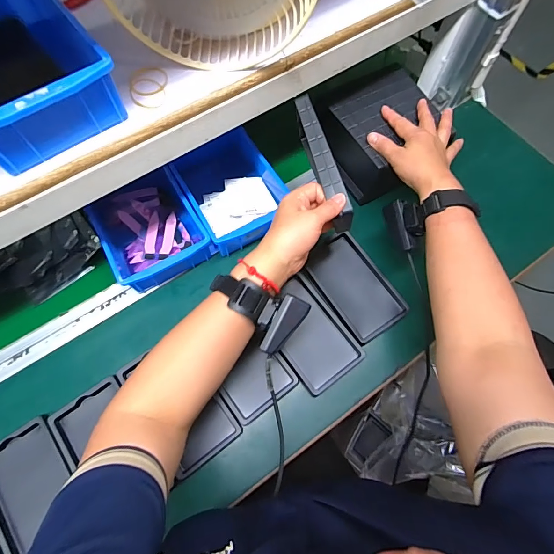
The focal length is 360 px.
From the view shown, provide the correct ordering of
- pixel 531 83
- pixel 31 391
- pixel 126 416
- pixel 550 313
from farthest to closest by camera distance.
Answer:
pixel 531 83, pixel 550 313, pixel 31 391, pixel 126 416

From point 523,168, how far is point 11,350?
85.3cm

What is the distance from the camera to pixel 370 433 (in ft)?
2.69

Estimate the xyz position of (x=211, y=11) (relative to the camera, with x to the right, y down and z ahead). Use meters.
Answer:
(-0.066, -0.269, 0.362)

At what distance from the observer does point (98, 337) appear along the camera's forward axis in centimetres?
49.2

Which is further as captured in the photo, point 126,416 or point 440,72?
point 440,72

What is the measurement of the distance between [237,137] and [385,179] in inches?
9.48

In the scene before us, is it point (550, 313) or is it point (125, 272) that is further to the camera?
point (550, 313)

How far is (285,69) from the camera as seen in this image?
0.39m

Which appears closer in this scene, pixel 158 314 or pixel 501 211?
pixel 158 314

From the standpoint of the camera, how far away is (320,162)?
0.42m

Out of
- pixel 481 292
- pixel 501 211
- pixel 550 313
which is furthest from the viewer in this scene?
pixel 550 313

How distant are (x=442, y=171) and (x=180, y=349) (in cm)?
37.7

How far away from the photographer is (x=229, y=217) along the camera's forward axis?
0.55 m

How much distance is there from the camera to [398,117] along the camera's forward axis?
0.50 m

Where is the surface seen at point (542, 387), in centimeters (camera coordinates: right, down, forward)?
(23.4, 9.7, 31.3)

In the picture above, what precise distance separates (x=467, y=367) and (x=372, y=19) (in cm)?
40.2

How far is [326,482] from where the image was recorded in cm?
62.5

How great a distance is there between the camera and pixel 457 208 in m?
0.42

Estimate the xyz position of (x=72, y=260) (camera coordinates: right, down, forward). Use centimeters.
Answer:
(-30.1, -2.4, 52.5)

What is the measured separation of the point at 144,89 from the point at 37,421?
0.41 meters

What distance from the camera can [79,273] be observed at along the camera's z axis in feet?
1.75

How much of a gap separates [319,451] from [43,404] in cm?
44.6
